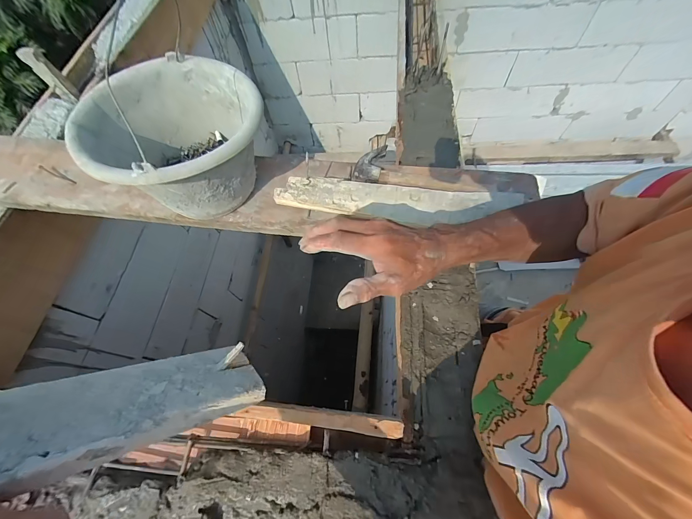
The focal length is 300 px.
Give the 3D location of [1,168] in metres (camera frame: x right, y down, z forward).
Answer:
(-0.714, -0.189, 0.614)

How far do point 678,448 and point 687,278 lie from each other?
104 millimetres

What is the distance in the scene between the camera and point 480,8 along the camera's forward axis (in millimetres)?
1712

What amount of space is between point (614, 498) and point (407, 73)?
0.85m

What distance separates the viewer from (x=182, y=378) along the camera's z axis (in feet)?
0.93

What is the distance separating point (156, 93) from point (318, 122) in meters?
1.79

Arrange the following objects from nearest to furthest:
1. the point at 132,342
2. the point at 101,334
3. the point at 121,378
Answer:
the point at 121,378 < the point at 101,334 < the point at 132,342

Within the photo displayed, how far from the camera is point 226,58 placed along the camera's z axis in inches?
63.27

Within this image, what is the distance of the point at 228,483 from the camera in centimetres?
35.2

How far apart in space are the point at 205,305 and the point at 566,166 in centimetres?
249.8

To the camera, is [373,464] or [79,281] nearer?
[373,464]

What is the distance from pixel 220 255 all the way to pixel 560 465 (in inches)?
64.33

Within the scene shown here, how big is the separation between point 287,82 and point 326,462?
2.11m

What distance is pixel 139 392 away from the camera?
0.26m

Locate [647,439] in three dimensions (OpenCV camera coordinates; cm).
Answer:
(15.3, 9.1, 14.9)

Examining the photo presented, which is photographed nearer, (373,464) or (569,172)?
(373,464)

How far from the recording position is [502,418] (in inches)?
11.59

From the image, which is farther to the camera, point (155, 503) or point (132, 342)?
point (132, 342)

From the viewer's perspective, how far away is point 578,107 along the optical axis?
6.667 ft

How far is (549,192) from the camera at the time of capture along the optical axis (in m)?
1.93

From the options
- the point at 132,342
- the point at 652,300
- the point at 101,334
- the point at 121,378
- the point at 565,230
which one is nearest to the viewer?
the point at 652,300

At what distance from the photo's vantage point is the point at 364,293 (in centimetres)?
28.2

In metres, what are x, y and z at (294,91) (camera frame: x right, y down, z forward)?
(-0.336, -1.111, 1.947)
